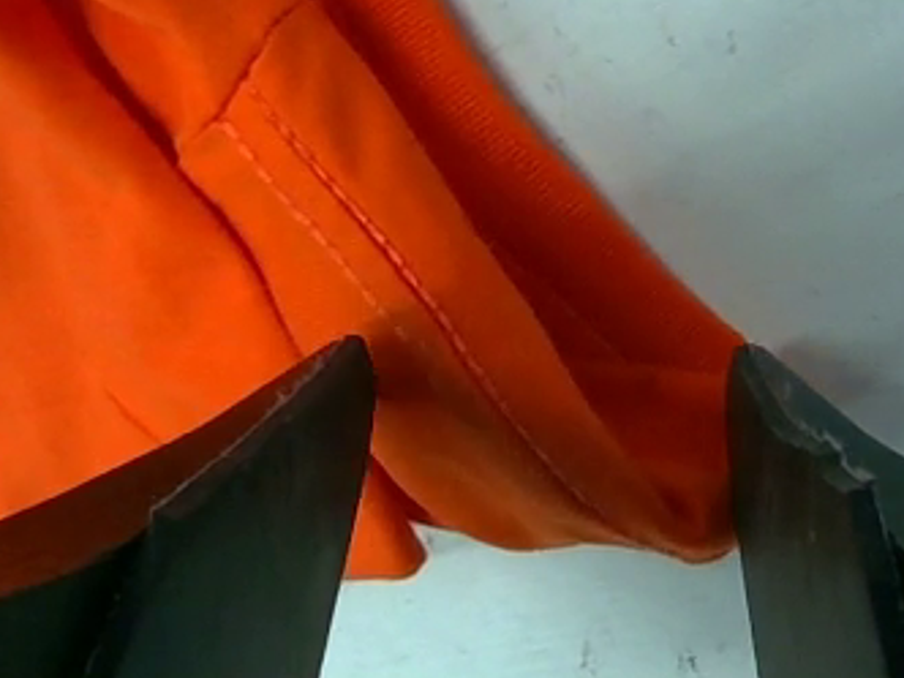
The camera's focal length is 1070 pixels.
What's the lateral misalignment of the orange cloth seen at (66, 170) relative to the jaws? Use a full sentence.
The lateral offset of the orange cloth from the gripper fingertips is 7.5 cm to the left.
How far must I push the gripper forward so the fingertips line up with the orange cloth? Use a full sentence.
Looking down the gripper's axis, the fingertips are behind the orange cloth by 3.1 cm.
